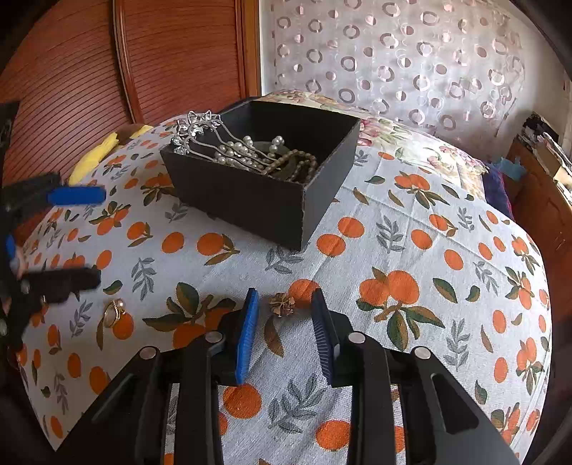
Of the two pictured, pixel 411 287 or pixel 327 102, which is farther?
pixel 327 102

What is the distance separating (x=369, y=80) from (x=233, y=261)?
79.27 inches

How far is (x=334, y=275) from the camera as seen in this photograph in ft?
0.456

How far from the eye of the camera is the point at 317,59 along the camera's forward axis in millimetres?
1453

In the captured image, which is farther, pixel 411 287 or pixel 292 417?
pixel 411 287

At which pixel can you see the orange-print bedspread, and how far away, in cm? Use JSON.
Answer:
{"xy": [411, 322], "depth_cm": 11.6}

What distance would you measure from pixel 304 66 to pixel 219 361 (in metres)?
2.247

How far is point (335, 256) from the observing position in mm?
148

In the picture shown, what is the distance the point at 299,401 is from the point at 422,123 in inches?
82.30

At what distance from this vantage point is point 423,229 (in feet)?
0.532

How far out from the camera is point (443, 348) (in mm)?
102

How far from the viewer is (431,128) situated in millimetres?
1402

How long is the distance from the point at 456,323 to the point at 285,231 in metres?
0.137

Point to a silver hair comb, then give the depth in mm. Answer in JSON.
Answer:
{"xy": [198, 131], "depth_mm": 165}

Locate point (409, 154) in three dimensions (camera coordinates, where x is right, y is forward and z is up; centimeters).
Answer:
(53.2, 77.8, 37.2)

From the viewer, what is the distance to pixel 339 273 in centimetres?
14.0

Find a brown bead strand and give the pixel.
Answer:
(297, 163)

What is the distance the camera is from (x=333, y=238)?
158 mm

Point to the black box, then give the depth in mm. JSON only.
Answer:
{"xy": [265, 186], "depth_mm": 117}

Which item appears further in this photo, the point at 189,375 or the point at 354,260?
the point at 354,260

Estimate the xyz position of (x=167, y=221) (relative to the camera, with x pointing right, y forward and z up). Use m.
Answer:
(-0.102, 0.172, 0.017)
